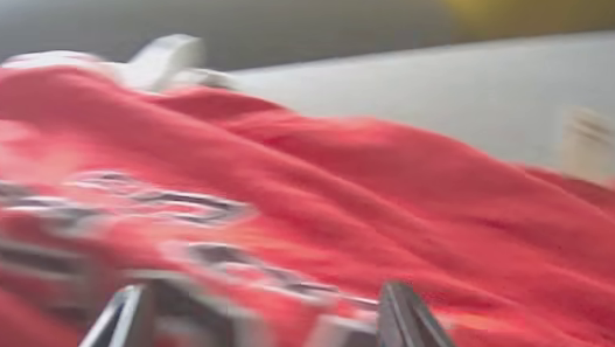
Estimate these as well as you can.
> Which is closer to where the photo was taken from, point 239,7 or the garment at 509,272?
It's the garment at 509,272.
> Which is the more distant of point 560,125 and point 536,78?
Point 536,78, it's more distant.
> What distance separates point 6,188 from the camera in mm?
Its depth is about 190 mm.
